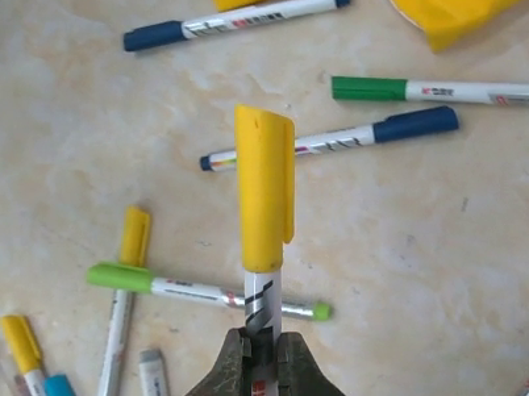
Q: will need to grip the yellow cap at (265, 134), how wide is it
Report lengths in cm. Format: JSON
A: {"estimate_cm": 1.4}
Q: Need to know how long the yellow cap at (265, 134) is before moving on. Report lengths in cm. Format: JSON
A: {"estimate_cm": 4.0}
